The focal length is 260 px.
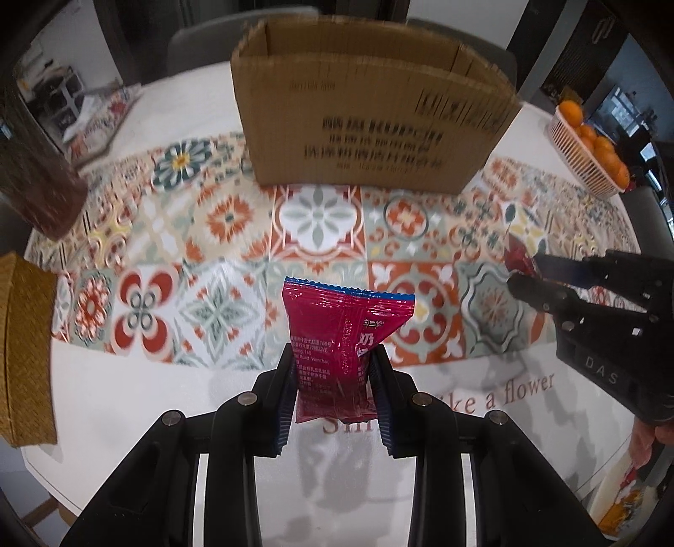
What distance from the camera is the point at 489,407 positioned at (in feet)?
0.680

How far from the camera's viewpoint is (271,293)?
0.755 feet

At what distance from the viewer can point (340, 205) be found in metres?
0.263

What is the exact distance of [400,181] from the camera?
0.254m

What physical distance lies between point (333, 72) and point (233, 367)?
9.71 inches

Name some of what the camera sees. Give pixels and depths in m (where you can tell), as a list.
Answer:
- open cardboard box (371,122): 0.178 m
- woven yellow mat (25,354)

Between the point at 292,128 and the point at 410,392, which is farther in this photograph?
the point at 292,128

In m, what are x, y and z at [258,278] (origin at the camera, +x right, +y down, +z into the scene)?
(-0.070, -0.007, 0.234)

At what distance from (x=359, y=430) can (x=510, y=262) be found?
17.9 cm

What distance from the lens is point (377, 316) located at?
0.335 feet

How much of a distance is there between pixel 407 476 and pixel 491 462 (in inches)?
7.58

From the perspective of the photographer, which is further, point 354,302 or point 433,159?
point 433,159

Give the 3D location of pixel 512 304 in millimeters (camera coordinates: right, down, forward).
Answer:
(200, 20, 241)

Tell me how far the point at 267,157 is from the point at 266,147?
0.015m

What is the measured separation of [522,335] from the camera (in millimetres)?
231

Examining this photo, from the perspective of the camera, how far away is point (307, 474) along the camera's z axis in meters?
0.183

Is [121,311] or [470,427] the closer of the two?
[470,427]

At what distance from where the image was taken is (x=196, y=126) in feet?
0.981
